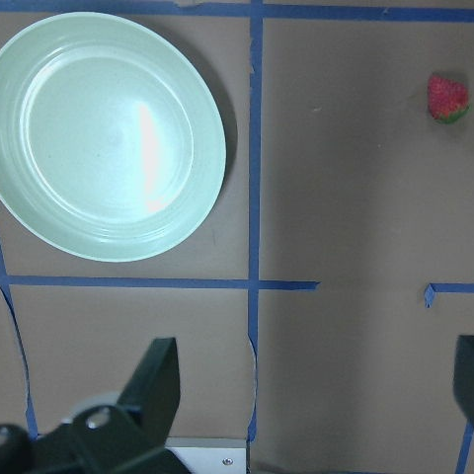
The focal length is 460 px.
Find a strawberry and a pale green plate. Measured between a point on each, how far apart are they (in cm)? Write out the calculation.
Strawberry: pixel (448, 106), depth ≈ 35.8 cm
Pale green plate: pixel (100, 133), depth ≈ 38.5 cm
Difference across the image ≈ 28.1 cm
Depth difference = 38.5 - 35.8 = 2.7 cm
Straight-line distance = √(difference across the image² + depth difference²) = √(28.1² + 2.7²) = 28.2 cm
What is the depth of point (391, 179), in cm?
40.6
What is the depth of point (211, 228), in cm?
42.1
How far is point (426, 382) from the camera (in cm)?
48.5
